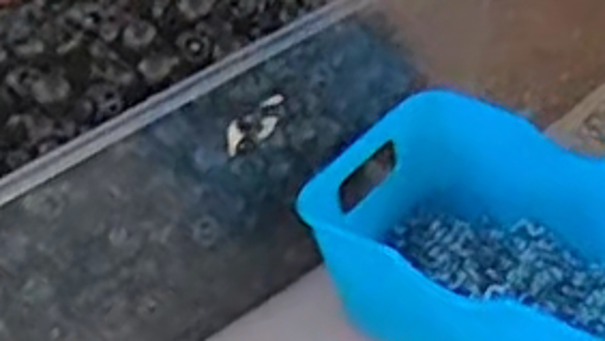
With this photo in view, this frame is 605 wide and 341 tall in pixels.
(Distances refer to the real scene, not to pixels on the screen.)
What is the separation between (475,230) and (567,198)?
0.04 m

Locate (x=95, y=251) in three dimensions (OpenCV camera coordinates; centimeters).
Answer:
(-7.7, 3.0, 46.0)

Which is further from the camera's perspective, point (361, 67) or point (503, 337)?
point (361, 67)

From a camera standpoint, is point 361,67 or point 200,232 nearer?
point 200,232

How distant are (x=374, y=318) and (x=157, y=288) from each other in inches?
3.58

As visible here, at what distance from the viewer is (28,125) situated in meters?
0.47

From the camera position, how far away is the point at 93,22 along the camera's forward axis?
20.44 inches

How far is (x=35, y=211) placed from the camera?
0.46 metres

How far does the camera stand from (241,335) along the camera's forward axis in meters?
0.53

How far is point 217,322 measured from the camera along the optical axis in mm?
527

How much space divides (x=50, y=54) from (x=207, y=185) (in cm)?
8.1

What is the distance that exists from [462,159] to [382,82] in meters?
0.07

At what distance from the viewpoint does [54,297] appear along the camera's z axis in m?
0.45

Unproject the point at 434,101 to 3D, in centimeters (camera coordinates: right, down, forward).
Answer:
(5.7, -3.0, 53.1)

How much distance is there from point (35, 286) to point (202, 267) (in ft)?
0.27

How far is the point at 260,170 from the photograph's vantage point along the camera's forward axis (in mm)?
498

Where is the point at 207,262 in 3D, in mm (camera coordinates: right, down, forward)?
(-39, 38, 506)

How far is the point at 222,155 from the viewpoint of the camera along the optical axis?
1.570 feet

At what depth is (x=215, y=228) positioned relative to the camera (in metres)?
0.50

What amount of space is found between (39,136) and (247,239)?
9.7cm
